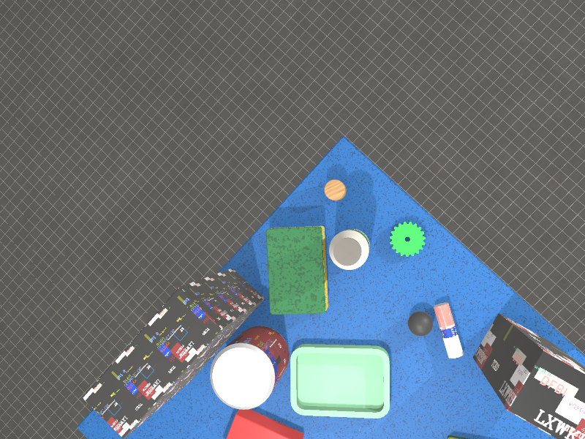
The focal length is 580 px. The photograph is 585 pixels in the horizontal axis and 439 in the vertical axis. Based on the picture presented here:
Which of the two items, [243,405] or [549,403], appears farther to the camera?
[243,405]

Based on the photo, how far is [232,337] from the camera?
0.759 metres

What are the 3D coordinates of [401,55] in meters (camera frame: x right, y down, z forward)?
(0.291, -0.440, 1.564)

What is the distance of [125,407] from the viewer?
1.855 feet

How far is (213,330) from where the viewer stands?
0.552 metres

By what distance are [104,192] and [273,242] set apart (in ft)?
3.664

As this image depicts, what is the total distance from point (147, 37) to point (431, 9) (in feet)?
2.605

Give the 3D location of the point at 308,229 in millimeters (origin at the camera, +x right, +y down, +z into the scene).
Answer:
(20, 12, 703)

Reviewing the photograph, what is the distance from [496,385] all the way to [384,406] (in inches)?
6.76

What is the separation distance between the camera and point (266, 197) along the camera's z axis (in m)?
1.621

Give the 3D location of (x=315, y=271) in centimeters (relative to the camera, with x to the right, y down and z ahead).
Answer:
(2.8, 6.2, 70.2)

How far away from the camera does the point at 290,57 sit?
1.609 metres

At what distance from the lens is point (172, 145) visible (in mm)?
1661

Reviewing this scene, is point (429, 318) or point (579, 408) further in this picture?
point (429, 318)

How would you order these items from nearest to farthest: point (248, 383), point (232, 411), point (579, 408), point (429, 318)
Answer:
point (579, 408) < point (248, 383) < point (429, 318) < point (232, 411)

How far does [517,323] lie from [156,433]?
1.587 feet

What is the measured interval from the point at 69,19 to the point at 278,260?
1341mm

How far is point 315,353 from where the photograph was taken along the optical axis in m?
0.725

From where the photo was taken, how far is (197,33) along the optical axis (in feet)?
5.405

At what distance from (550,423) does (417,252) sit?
0.253 m

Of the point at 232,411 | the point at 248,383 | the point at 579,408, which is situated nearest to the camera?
the point at 579,408

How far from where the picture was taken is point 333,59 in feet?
5.220
